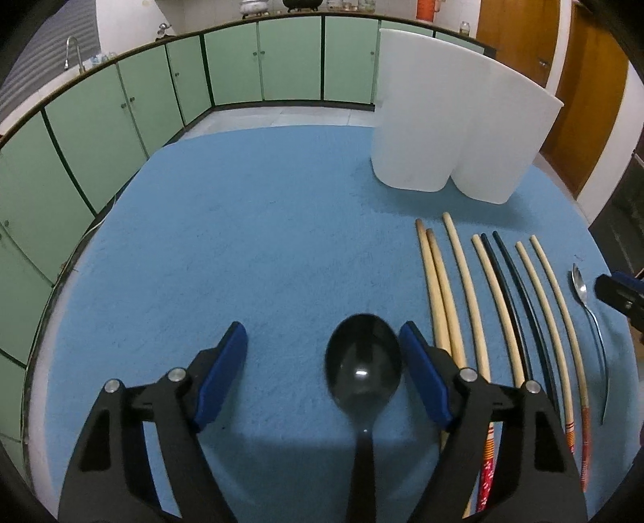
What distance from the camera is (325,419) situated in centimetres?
9.4

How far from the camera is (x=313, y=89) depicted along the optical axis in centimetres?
150.7

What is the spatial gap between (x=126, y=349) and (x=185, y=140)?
0.862 ft

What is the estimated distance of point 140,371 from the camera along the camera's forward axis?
0.325ft

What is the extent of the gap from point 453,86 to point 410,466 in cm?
20.7

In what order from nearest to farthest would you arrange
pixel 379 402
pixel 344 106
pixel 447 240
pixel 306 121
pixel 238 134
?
1. pixel 379 402
2. pixel 447 240
3. pixel 238 134
4. pixel 306 121
5. pixel 344 106

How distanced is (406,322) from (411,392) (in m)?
0.034

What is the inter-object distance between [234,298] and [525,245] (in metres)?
0.225

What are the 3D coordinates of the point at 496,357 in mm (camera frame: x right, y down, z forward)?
(98, 53, 107)

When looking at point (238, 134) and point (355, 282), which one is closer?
point (355, 282)

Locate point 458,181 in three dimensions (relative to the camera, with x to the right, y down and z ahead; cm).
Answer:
(11.8, -7.2, 18.4)

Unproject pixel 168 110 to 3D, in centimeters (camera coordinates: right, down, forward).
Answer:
(-101.4, -100.6, 114.5)

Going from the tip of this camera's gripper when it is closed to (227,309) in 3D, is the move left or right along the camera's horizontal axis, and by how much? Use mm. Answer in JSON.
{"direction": "left", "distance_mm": 51}

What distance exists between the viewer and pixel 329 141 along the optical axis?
23.2 centimetres

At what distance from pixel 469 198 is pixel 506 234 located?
46 millimetres

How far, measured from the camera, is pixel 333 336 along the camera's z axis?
0.109m

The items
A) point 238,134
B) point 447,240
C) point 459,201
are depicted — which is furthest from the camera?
point 238,134

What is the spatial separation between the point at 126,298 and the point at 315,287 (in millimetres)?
127

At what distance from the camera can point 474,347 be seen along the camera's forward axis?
0.112 meters

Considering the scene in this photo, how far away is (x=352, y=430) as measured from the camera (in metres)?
0.091

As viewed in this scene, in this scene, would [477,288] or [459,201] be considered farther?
[459,201]

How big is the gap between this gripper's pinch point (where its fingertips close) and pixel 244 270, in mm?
56

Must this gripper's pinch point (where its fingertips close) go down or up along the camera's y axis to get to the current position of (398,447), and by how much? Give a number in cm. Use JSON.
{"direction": "down", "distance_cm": 4.8}

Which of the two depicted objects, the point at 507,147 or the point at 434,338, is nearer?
the point at 434,338

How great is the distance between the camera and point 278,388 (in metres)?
0.102

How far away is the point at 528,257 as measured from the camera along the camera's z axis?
145 mm

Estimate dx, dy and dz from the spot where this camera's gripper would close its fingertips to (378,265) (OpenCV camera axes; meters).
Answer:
(0.033, -0.034, 0.012)
